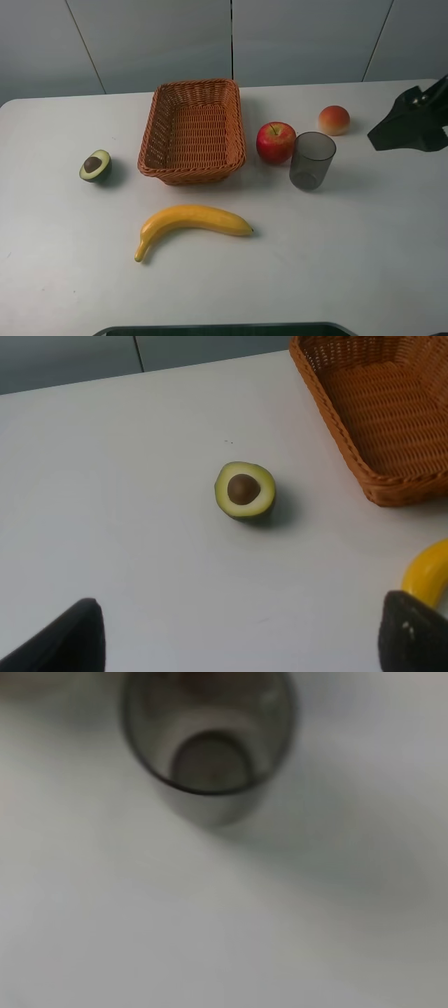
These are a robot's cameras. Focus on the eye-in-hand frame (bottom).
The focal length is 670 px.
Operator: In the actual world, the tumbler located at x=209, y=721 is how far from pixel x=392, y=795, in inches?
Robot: 4.2 in.
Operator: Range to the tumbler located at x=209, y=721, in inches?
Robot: 13.8 in.
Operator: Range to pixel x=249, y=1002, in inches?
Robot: 13.6 in.
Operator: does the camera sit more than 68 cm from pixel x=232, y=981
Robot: No.
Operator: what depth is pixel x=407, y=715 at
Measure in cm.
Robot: 37.5 cm.
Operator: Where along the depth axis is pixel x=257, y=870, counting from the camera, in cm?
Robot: 35.5 cm.
